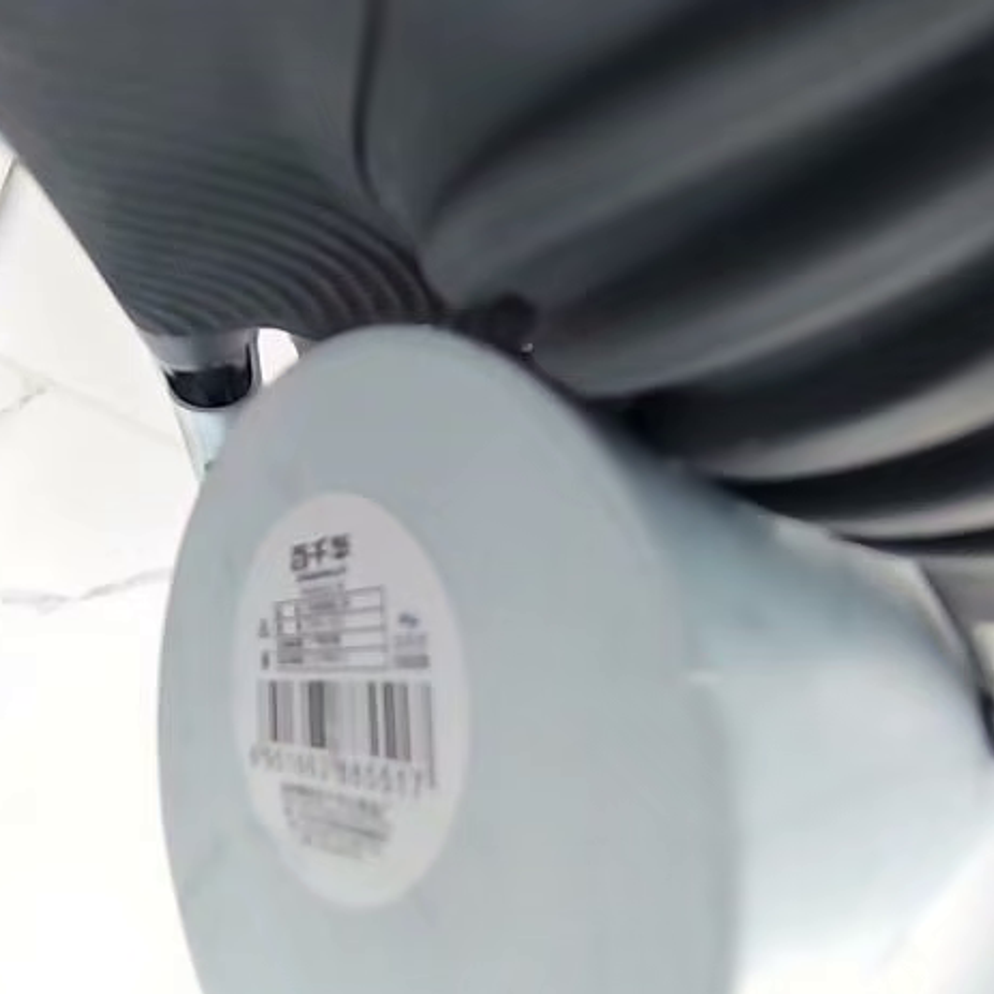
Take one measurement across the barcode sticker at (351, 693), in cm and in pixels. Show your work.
Actual size ≈ 4.6 cm
Edges: (351, 497), (351, 904)
Apparent size = 904 - 497 = 407 px
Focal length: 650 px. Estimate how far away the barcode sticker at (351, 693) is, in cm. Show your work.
Depth = focal length · actual size / apparent size = 650 · 4.6 / 407 = 7.3 cm
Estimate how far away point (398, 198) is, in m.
0.062
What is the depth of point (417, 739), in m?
0.067
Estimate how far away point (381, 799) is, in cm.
7.0
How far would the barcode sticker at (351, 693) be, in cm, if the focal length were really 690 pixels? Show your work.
Depth = focal length · actual size / apparent size = 690 · 4.6 / 407 = 7.8 cm
